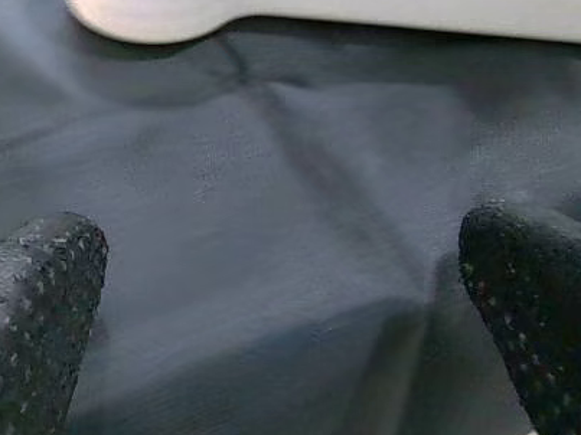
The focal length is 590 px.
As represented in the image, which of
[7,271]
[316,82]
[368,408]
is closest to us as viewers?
[7,271]

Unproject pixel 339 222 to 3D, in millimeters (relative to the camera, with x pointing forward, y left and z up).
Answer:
(140, -11, -1)

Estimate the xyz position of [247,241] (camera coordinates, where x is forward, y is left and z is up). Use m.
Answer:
(0.133, 0.010, -0.005)

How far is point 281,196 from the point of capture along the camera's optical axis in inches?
5.61

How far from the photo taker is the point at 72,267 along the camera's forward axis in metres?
0.08

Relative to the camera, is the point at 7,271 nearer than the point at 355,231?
Yes

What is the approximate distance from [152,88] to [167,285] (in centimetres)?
6.4

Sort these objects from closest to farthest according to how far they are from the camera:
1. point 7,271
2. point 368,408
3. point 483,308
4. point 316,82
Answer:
point 7,271, point 483,308, point 368,408, point 316,82

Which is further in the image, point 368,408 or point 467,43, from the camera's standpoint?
point 467,43

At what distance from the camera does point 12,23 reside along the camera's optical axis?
16.8 centimetres

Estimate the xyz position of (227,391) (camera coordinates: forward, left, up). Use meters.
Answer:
(0.117, 0.013, -0.034)

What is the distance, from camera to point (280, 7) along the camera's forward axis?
0.604ft

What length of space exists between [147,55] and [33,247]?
0.343 ft

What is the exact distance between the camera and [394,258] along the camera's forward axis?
0.451 ft

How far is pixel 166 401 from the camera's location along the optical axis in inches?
4.41

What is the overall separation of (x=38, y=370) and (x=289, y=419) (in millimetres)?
67

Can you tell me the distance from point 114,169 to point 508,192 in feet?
0.33

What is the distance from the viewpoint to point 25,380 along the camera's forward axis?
0.213 feet

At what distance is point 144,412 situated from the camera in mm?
110

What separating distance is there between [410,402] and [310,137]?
0.07 meters

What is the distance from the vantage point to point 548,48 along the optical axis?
0.20 metres

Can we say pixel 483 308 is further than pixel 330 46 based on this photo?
No

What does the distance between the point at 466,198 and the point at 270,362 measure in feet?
0.22
